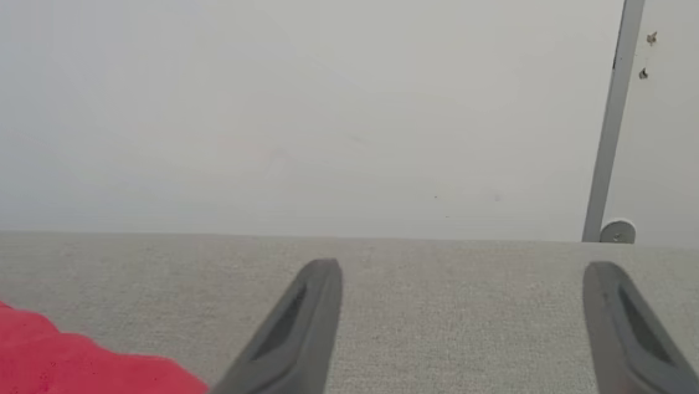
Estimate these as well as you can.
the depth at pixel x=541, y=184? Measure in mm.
~607 mm.
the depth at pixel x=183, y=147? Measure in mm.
~622 mm.
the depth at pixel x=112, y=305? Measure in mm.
~397 mm.
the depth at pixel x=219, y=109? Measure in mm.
~598 mm.
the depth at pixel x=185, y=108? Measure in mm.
~601 mm.
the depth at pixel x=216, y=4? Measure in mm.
~548 mm.
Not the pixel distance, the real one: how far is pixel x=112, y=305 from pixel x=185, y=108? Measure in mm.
~252 mm.
